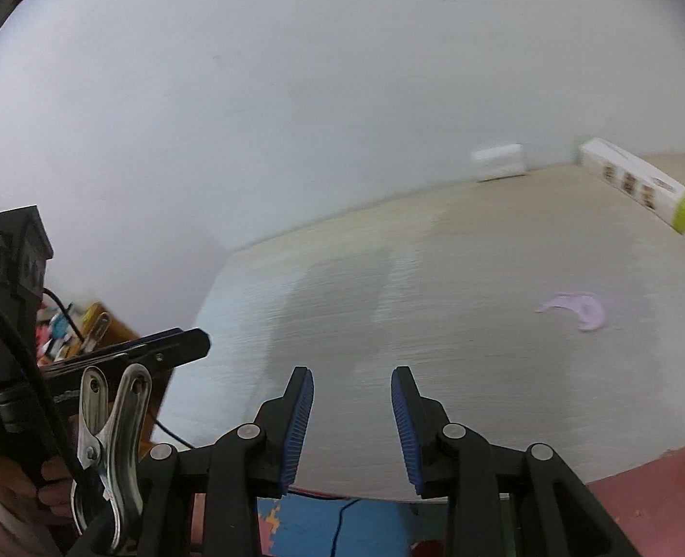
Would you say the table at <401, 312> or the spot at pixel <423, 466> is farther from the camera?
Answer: Probably the table at <401, 312>.
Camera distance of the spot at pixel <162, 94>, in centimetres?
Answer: Around 33.2 cm.
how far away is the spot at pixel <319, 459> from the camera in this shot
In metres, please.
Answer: 0.233 m or so.
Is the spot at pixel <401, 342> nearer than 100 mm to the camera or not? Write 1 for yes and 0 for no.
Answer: 0
